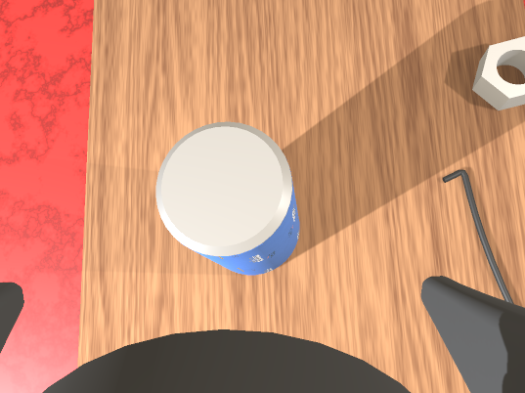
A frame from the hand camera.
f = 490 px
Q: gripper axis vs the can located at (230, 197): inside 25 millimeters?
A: Yes
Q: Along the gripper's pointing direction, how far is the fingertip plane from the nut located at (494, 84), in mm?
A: 219 millimeters
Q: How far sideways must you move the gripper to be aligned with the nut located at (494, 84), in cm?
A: 17.6 centimeters to the right
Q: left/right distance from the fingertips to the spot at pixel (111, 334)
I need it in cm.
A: 7.6 centimeters to the left
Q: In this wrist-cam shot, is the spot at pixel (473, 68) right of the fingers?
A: Yes
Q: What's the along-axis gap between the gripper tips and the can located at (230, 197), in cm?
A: 11.2 centimeters
